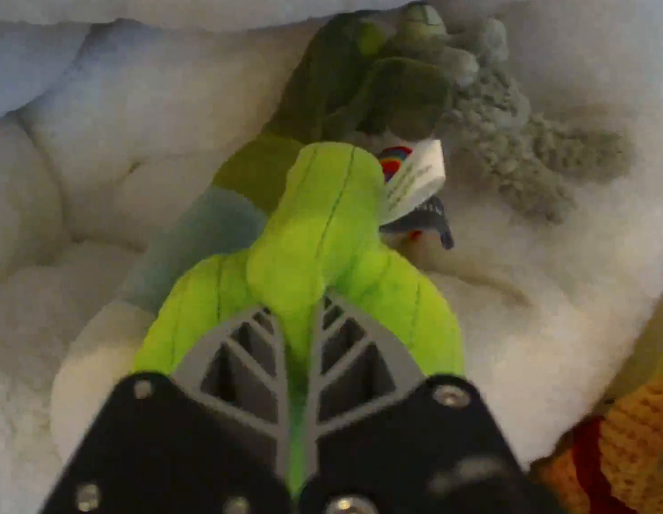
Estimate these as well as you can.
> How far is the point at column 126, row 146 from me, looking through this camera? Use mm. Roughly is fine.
264 millimeters
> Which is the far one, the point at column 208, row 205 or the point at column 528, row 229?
the point at column 528, row 229
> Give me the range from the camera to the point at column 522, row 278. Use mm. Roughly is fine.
202 millimeters
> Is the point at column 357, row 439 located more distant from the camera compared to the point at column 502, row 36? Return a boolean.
false
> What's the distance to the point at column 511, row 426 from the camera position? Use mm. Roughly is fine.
181 millimeters
